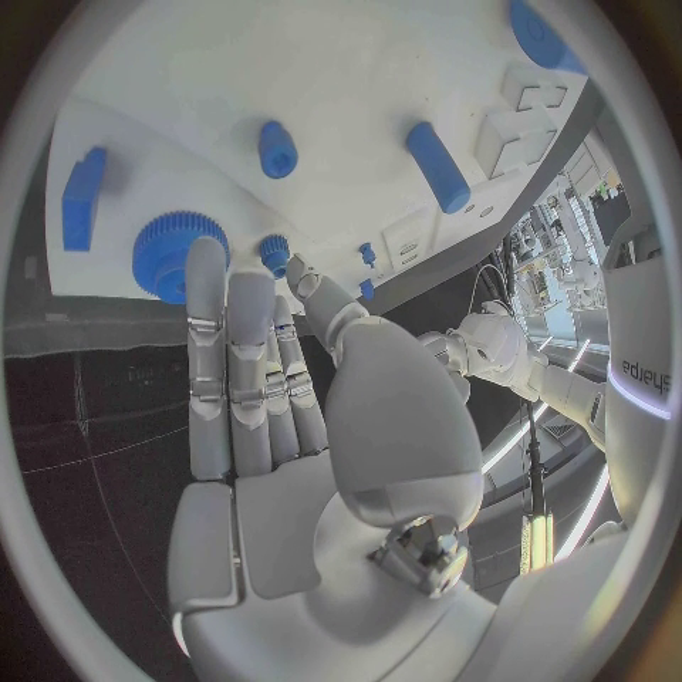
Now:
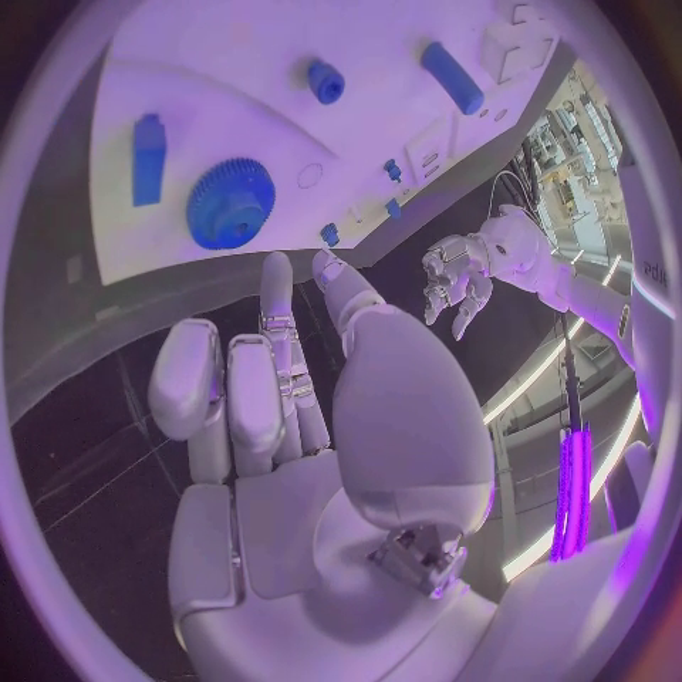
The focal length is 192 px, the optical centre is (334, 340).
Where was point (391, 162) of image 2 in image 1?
[366, 246]
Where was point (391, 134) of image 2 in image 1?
[367, 216]
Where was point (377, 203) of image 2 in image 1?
[349, 282]
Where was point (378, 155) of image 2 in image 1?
[351, 236]
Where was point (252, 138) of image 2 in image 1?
[201, 194]
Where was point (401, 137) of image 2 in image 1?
[378, 221]
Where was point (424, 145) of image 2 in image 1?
[402, 233]
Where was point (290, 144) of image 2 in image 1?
[246, 208]
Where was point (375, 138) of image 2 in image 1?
[348, 218]
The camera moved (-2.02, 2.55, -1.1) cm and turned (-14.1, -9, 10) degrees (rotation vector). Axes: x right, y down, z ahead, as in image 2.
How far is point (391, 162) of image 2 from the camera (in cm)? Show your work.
Same point in image 1: (366, 246)
Lens distortion: too large to triangulate
Estimated depth ≈ 16.7 cm
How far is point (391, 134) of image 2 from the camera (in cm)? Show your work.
Same point in image 1: (367, 216)
Lens distortion: too large to triangulate
Estimated depth ≈ 12.8 cm
